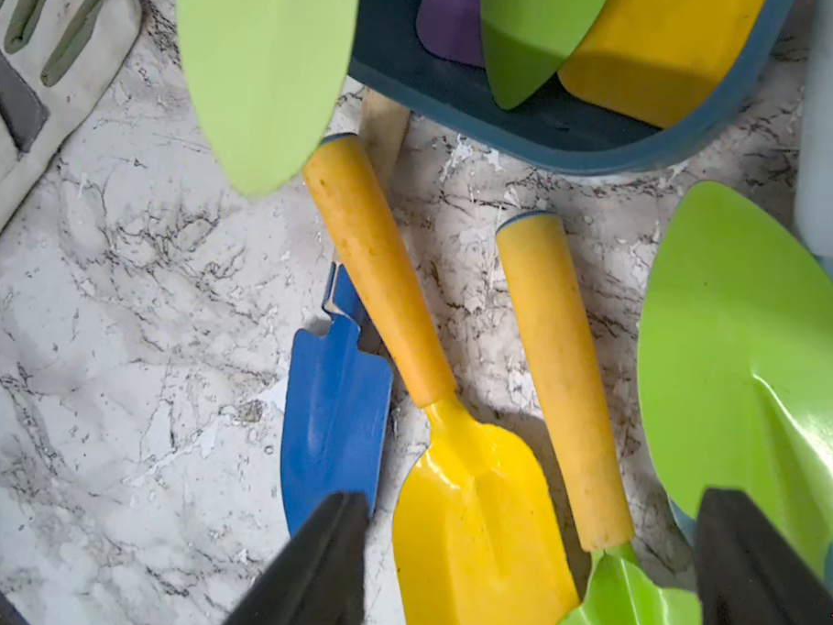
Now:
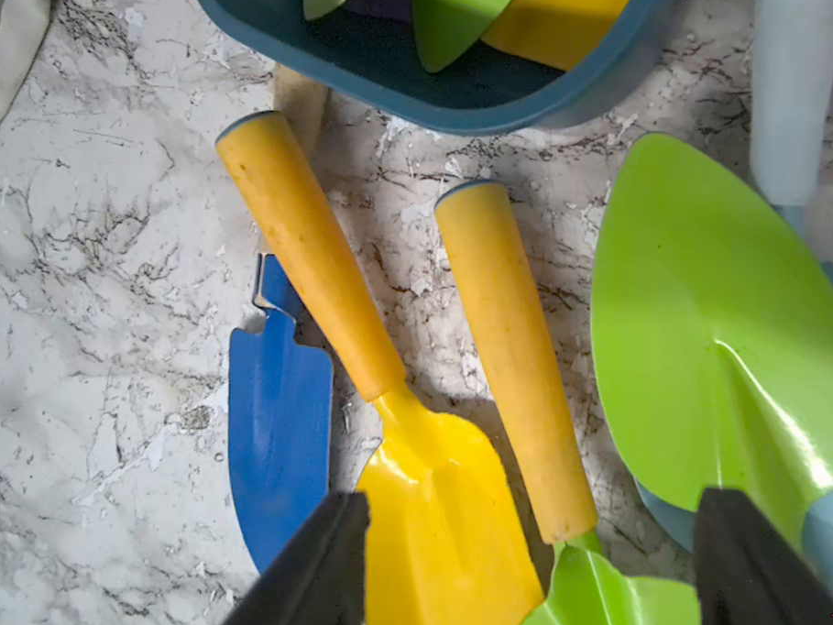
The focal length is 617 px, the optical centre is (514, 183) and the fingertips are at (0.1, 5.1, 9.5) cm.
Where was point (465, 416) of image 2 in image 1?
[509, 428]
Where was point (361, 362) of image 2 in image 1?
[416, 370]
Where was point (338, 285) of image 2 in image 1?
[401, 297]
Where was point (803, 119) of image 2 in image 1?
out of view
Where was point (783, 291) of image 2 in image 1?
[820, 335]
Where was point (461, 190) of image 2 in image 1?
[521, 218]
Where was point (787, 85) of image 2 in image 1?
out of view
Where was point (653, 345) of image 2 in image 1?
[695, 374]
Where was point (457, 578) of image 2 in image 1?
[493, 581]
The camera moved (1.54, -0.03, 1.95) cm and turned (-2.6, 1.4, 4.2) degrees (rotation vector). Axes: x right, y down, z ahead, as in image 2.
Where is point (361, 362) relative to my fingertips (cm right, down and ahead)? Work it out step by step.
In image 1: (416, 370)
Lens distortion: small
Corrected for the turn = (416, 370) rotated by (2.6, -1.4, -4.2) degrees = (415, 348)
Shift in x = 415 - 361 = 54 px
Pixels from centre = 415 - 514 = -99 px
Depth = (focal length * move right - pixels from centre * move ahead) / shift = (617 * 1.54 - (-99) * 1.95) / 54 = (950.18 - (-193.05)) / 54 = 1143.23 / 54 = 21.2 cm
Right of the camera ~ -5.2 cm
Down from the camera ~ 5.7 cm
From the fingertips = (right, down, depth) - fingertips = (-5.2, 5.7, 21.2) - (0.1, 5.1, 9.5) = (-5.3, 0.6, 11.7) cm
If I closed now, would that point be between the fingertips? no
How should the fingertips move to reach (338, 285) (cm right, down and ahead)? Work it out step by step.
In image 1: (401, 297)
Lens distortion: small
Corrected for the turn = (401, 297) rotated by (2.6, -1.4, -4.2) degrees = (394, 277)
Shift in x = 394 - 338 = 56 px
Pixels from centre = 394 - 514 = -120 px
Depth = (focal length * move right - pixels from centre * move ahead) / shift = (617 * 1.54 - (-120) * 1.95) / 56 = (950.18 - (-234)) / 56 = 1184.18 / 56 = 21.1 cm
Right of the camera ~ -6.0 cm
Down from the camera ~ 3.3 cm
From the fingertips = (right, down, depth) - fingertips = (-6.0, 3.3, 21.1) - (0.1, 5.1, 9.5) = (-6.1, -1.8, 11.6) cm
If I closed now, would that point be between the fingertips? no
